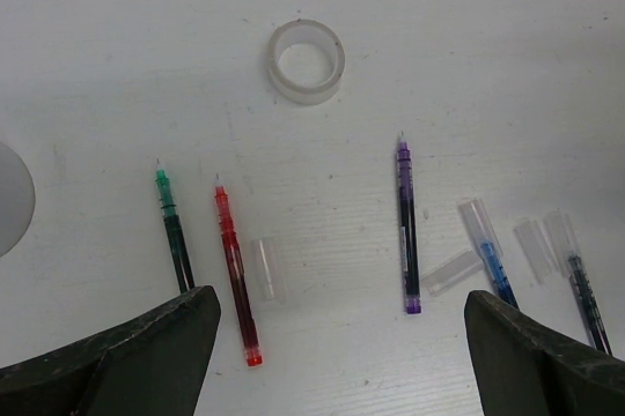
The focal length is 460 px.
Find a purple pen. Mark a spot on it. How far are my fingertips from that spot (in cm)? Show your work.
Where the fingertips would meet: at (339, 299), depth ≈ 14.9 cm
Purple pen: at (406, 209), depth ≈ 30.4 cm
Forward = object depth - fingertip depth = 30.4 - 14.9 = 15.5 cm
Right of the fingertips ≈ 3.9 cm
Down from the fingertips ≈ -4.2 cm
Distance = √(forward² + right² + down²) = √(15.5² + 3.9² + (-4.2)²) = 16.5 cm
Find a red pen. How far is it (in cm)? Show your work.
Pixel: (232, 249)
Edges: (216, 176), (255, 365)
Apparent span = √((255 - 216)² + (365 - 176)²) = 193 px
Actual span ≈ 12.4 cm
Depth = focal length × actual span / apparent span = 460 × 12.4 / 193 = 29.6 cm
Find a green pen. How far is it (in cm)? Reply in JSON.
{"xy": [173, 225], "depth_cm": 28.3}
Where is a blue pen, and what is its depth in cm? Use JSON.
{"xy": [473, 214], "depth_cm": 31.5}
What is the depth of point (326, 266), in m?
0.300
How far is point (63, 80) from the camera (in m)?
0.288
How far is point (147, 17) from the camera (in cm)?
29.8
